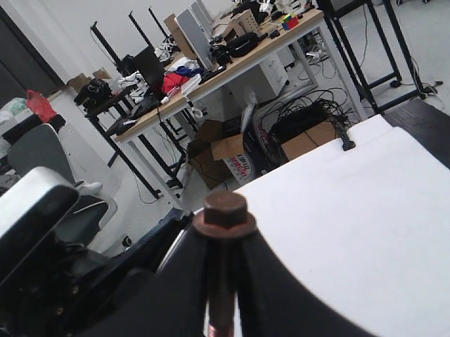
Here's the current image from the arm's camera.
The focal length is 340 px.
Edge to edge, how wide is the rusty bolt?
Options: 33 mm | 18 mm

18 mm

Quick one: depth of the rusty bolt?
Options: 105 mm | 70 mm

105 mm

